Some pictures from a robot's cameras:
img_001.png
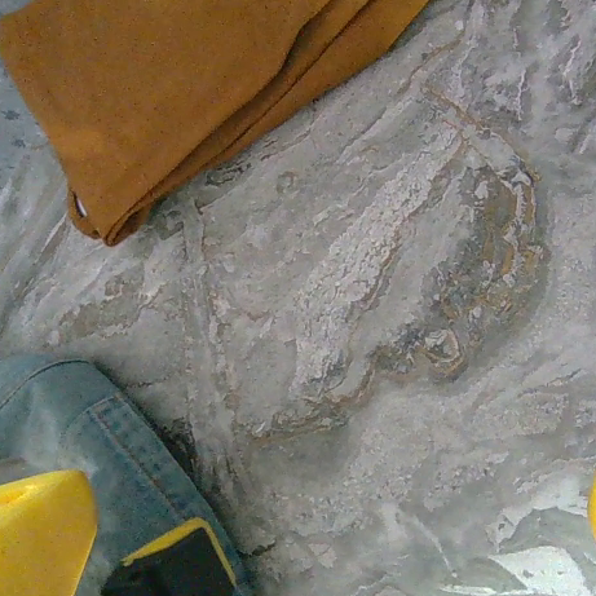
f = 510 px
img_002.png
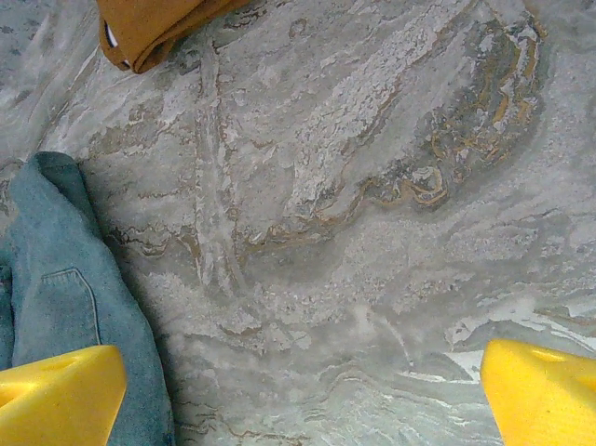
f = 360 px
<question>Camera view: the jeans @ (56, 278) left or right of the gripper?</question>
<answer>Left</answer>
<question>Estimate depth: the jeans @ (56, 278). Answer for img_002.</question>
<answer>34.8 cm</answer>
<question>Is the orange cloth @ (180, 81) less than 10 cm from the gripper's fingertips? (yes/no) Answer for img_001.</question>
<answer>No</answer>
